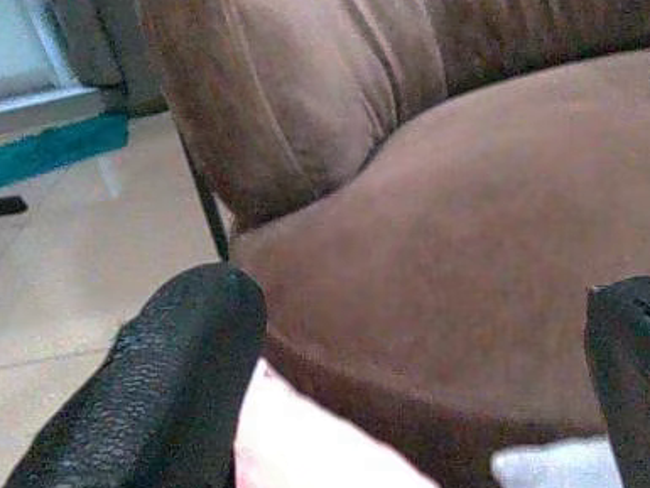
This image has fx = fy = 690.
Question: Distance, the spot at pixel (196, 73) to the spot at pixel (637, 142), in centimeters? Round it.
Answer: 36

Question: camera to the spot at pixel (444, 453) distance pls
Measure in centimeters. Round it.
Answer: 46

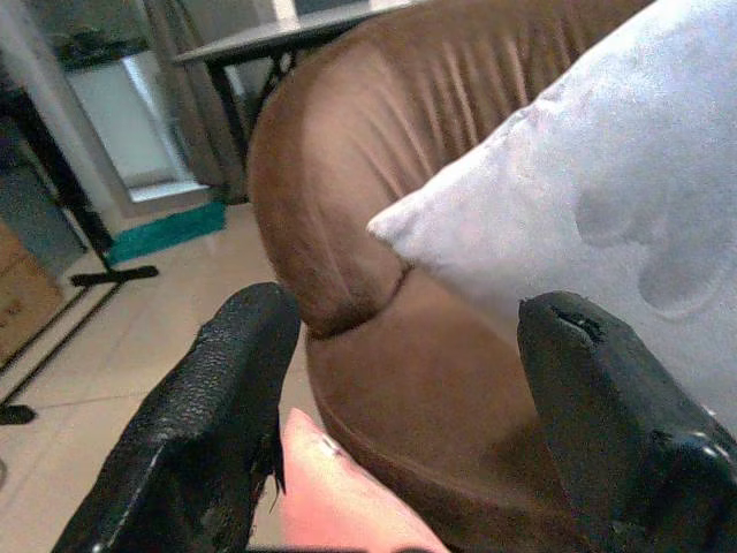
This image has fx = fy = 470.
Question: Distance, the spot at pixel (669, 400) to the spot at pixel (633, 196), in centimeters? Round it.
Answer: 19

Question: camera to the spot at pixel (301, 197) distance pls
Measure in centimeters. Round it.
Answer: 59

